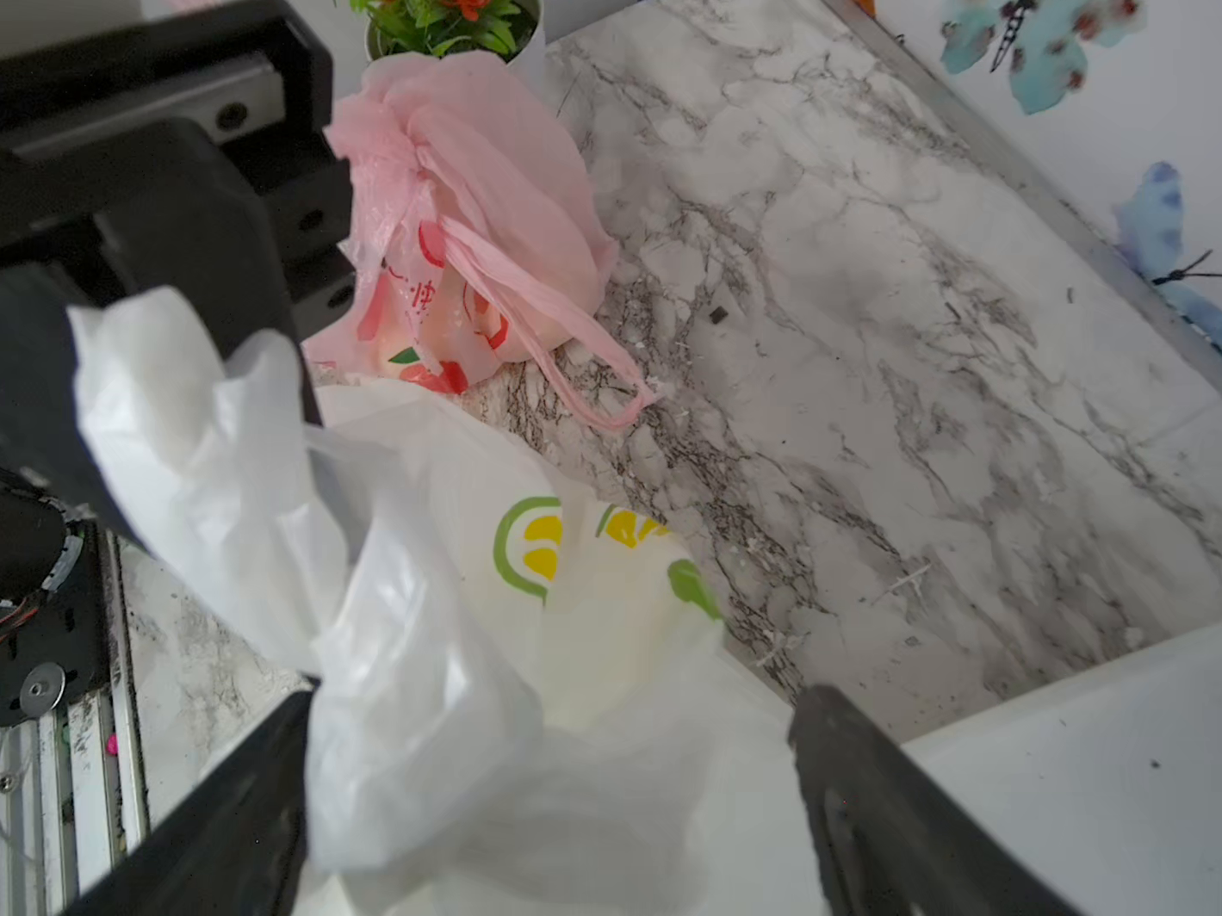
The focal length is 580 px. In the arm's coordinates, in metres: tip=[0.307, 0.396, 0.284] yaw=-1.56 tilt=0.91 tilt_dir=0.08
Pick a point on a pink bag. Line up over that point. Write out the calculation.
Pink bag: pixel (482, 254)
Spot straight below the gripper: (591, 701)
Offset right in the picture ≈ -0.050 m
Offset up in the picture ≈ 0.207 m
Picture right, in the arm's axes = (cos(yaw), sin(yaw)) = (cos(-1.56), sin(-1.56)) = (0.011, -1.000)
Picture up, in the arm's axes = (-sin(yaw), cos(yaw)) = (1.000, 0.011)
Move = offset right · picture right + offset up · picture up = -0.050 · (0.011, -1.000) + 0.207 · (1.000, 0.011) = (0.206, 0.052) m
Target = tip + move = (0.307, 0.396) + (0.206, 0.052) = (0.513, 0.448) m
Length of the move = √(0.206² + 0.052²) = 0.212 m
Lined up to begin with (within 0.02 m)? 0.212 ≥ 0.02, so no
